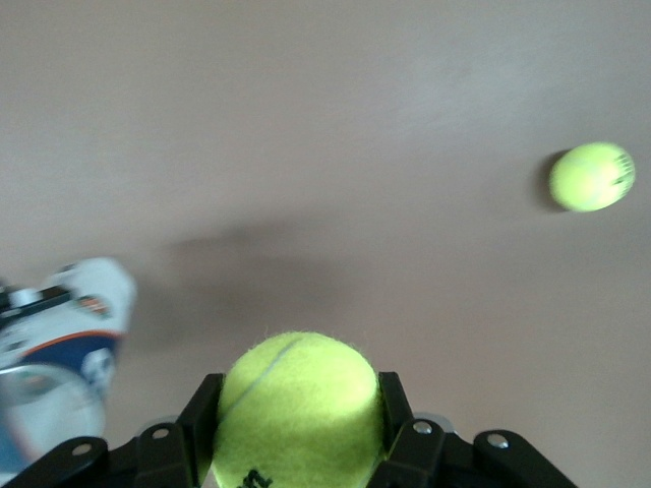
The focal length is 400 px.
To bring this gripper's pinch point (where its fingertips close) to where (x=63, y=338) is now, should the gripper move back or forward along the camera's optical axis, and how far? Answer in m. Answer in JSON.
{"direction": "forward", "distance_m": 0.107}

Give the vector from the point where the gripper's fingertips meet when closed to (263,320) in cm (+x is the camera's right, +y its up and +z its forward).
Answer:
(-6.8, -3.3, 32.4)

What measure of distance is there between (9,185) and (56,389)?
1.082ft

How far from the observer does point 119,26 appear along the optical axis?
416 millimetres

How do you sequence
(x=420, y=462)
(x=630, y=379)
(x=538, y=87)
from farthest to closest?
(x=630, y=379), (x=538, y=87), (x=420, y=462)

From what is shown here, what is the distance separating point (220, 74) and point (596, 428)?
637 mm

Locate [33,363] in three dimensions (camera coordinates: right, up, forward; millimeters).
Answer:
(-188, -75, 248)

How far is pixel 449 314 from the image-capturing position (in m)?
0.479

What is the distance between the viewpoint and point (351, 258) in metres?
0.467

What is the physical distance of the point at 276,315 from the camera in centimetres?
48.6

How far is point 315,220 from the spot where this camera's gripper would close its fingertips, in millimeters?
307

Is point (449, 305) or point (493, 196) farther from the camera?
point (449, 305)

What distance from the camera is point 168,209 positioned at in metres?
0.460

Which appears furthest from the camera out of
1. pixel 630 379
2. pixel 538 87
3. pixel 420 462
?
pixel 630 379

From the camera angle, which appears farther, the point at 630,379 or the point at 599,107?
the point at 630,379

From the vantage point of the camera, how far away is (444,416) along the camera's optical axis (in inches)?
20.04

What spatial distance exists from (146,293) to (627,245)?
57.6 centimetres

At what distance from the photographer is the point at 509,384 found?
0.498 metres

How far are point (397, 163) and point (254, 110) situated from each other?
16.8cm

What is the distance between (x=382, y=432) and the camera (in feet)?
0.421

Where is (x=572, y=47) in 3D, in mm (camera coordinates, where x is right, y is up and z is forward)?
(255, 208, 408)

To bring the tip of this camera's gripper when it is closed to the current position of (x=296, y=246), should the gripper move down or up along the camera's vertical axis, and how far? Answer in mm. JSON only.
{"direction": "up", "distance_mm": 59}

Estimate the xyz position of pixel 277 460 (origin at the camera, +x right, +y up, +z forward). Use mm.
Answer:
(-15, -63, 115)

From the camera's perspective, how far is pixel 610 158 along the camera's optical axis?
38.2 centimetres

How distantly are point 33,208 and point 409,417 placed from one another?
51.7cm

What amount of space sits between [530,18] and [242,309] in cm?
45.1

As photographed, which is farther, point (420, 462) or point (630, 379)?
point (630, 379)
